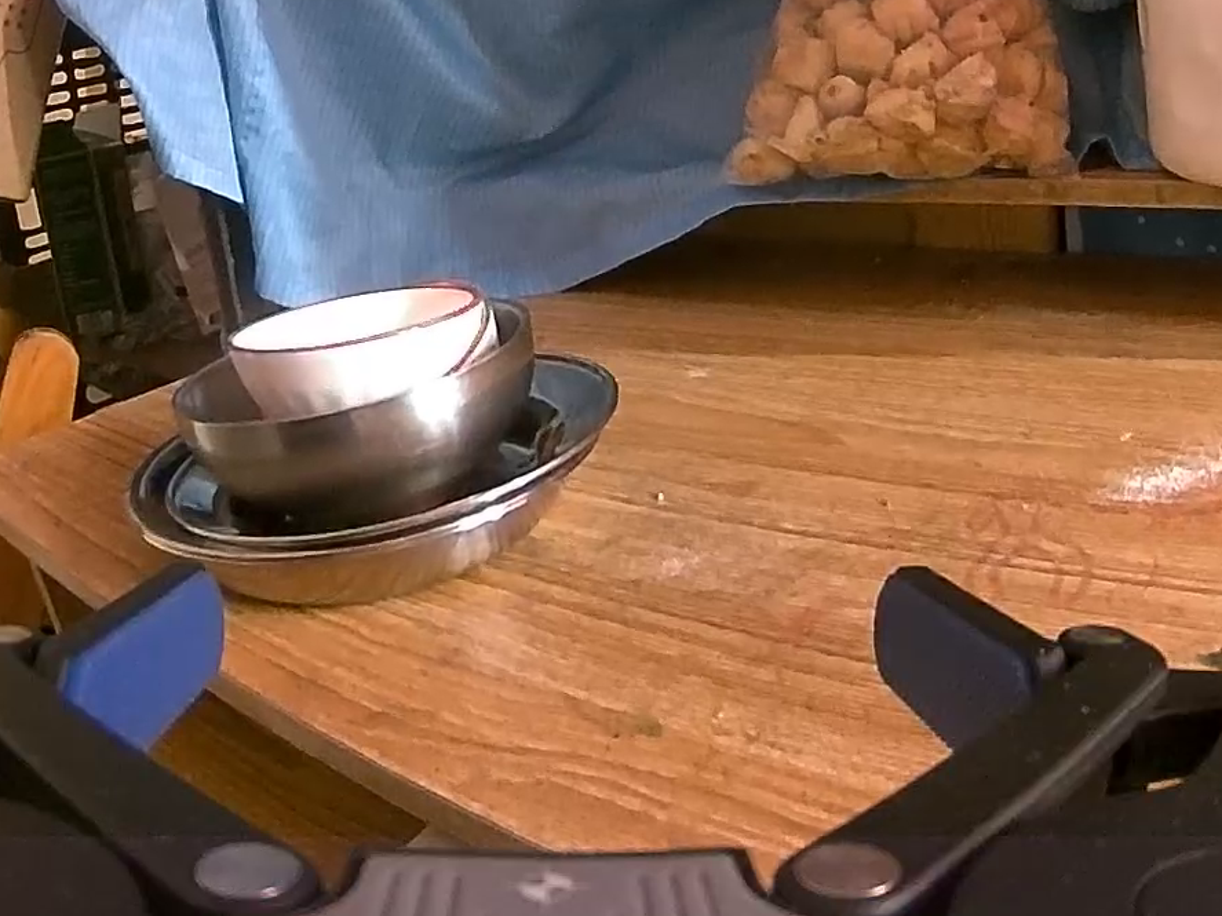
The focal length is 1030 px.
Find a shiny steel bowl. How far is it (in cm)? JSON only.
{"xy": [379, 462], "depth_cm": 29.3}
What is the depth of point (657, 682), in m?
0.234
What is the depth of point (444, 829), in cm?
20.6
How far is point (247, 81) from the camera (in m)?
0.562
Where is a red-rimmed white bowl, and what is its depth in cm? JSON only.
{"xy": [332, 356], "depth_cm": 30.2}
